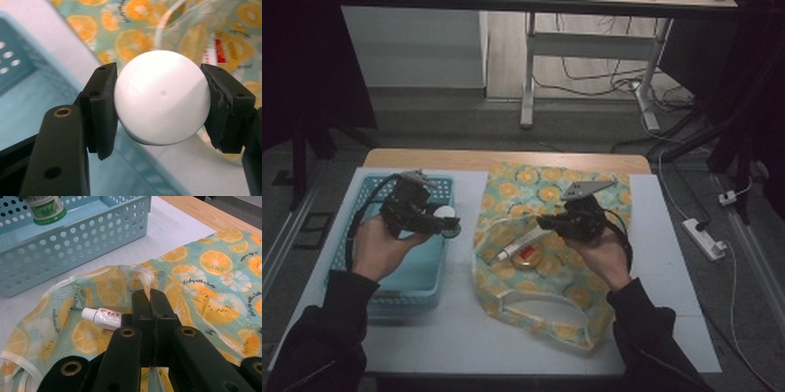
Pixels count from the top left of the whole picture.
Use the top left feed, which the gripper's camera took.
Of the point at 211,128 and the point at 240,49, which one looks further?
the point at 240,49

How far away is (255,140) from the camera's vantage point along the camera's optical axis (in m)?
0.069

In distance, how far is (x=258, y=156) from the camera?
69 mm

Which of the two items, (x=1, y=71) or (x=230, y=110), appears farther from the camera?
(x=1, y=71)

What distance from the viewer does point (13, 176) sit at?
66 mm

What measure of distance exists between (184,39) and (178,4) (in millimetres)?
79

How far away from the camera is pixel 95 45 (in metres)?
0.266

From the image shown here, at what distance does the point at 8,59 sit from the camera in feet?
0.740

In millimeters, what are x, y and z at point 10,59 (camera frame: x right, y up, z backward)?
(-130, 42, -227)

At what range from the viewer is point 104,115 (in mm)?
80

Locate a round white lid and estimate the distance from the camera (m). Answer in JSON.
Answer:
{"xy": [161, 97], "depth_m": 0.088}

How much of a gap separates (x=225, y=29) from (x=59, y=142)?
0.309m

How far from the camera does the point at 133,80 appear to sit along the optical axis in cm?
9.2

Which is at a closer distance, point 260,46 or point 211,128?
point 211,128

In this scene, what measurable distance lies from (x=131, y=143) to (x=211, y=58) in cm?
13.8

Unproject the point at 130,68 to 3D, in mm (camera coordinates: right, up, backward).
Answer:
(0, 14, -96)

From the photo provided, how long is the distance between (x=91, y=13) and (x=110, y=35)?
1.70 inches

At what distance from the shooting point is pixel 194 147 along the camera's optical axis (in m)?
0.234
